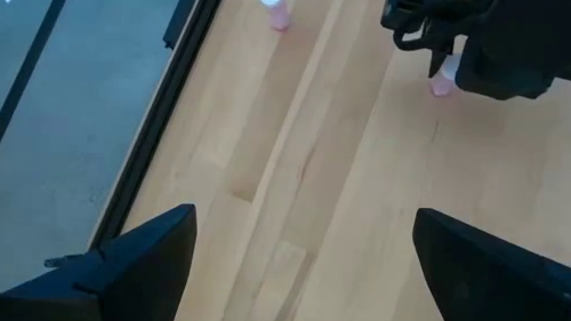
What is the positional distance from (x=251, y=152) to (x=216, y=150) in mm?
46

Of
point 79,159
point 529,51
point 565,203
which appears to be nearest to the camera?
point 529,51

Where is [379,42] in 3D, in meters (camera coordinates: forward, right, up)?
(0.456, 0.115, 0.144)

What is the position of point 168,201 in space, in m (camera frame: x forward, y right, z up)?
(0.459, -0.147, -0.052)

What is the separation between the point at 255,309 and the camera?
0.417m

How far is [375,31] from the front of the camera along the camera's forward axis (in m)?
0.460

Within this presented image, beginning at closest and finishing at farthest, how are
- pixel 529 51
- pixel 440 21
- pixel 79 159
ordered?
pixel 529 51 < pixel 440 21 < pixel 79 159

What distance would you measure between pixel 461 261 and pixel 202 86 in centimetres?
44.3

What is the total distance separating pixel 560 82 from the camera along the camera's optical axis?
1.353 ft

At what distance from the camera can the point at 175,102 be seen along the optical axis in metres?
0.481

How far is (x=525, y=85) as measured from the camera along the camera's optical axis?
268 mm

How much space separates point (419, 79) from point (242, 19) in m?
0.241

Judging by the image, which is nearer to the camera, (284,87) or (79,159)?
(284,87)

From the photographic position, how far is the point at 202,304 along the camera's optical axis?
0.427 metres

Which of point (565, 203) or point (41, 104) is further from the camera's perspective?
point (41, 104)

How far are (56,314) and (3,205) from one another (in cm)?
180.4

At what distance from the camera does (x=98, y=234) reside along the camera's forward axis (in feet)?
1.484

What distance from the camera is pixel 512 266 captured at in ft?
0.230

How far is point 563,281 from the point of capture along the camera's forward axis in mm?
65

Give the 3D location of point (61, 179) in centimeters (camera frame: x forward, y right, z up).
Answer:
(143.2, -89.5, -7.7)

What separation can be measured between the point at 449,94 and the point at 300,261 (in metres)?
0.255

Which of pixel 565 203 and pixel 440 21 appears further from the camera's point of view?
pixel 565 203

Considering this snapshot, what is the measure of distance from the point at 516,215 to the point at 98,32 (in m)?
1.663
